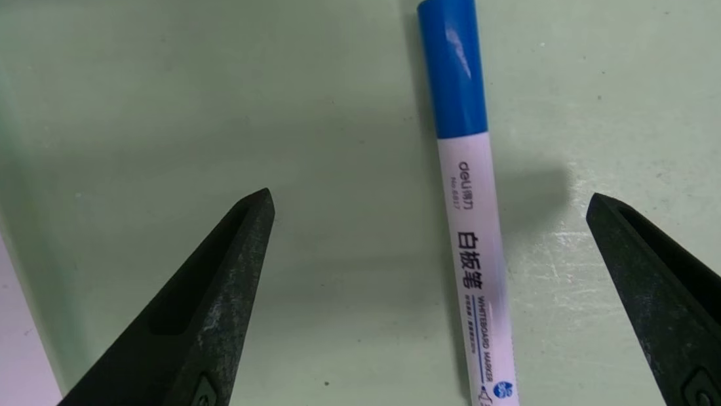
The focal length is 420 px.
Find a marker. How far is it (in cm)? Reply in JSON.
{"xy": [471, 209], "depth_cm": 12.7}
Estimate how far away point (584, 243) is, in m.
0.147
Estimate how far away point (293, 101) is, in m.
0.135
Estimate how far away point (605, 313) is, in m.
0.153
